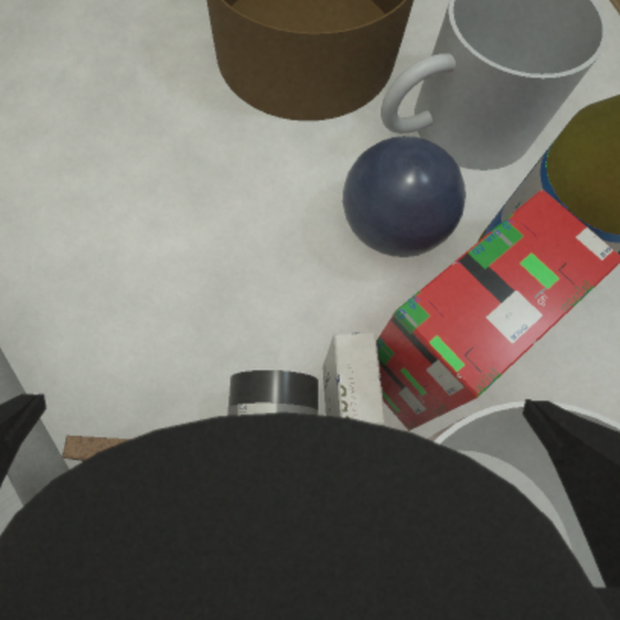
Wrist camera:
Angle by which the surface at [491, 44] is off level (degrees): 89 deg
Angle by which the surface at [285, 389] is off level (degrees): 15 deg
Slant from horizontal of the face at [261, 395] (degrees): 14 deg
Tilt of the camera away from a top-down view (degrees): 19 deg
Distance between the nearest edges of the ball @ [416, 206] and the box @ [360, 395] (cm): 6 centimetres
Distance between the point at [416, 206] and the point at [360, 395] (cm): 10 centimetres
